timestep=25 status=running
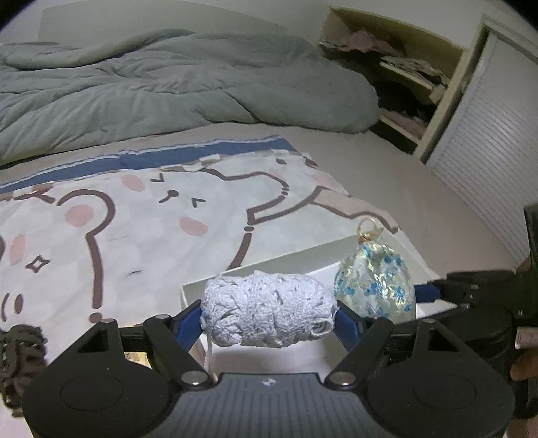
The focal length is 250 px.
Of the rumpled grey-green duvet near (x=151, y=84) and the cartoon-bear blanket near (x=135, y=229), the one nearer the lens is the cartoon-bear blanket.
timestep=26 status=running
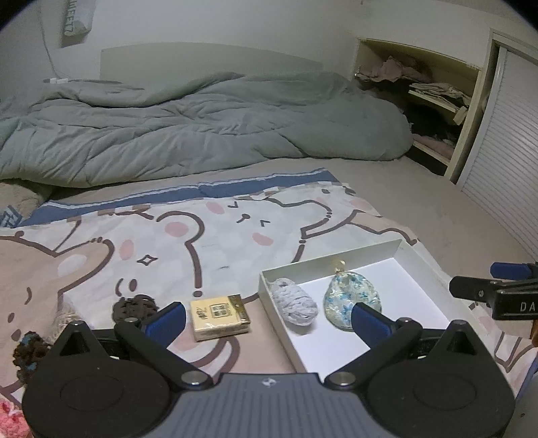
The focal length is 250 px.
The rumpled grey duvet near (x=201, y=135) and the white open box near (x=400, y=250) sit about 61.9 centimetres from each other.
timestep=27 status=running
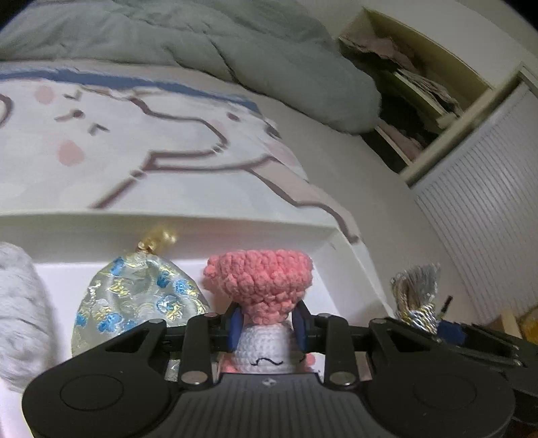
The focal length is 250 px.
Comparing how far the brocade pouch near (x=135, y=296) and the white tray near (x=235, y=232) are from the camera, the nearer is the brocade pouch.
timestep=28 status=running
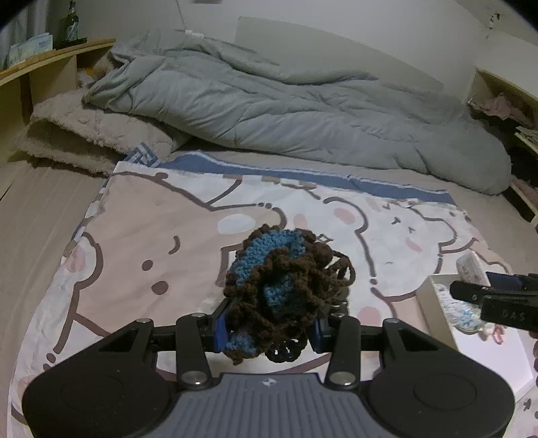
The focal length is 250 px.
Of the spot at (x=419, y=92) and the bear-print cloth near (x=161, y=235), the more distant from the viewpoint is the spot at (x=419, y=92).
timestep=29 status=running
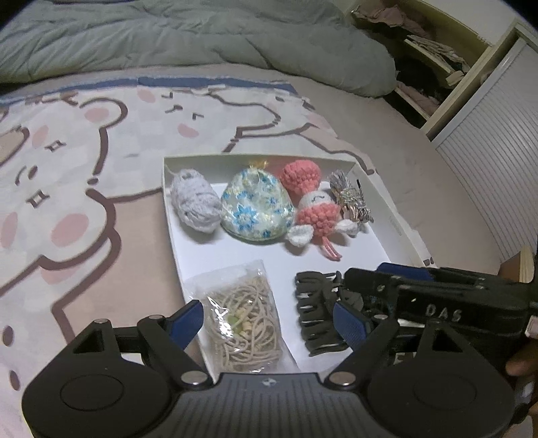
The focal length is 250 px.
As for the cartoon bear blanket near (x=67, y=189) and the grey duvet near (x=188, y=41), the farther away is the grey duvet.
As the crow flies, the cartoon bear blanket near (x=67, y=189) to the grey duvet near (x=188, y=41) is 54.1 centimetres.
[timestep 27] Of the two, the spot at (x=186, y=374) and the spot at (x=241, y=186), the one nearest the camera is the spot at (x=186, y=374).
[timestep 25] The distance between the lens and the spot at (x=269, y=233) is 35.8 centimetres.
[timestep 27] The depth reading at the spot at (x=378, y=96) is 83.0 centimetres.
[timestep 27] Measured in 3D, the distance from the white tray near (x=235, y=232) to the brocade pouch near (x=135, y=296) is 9.3 centimetres.
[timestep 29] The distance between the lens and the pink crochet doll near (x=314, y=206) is 29.5 centimetres.
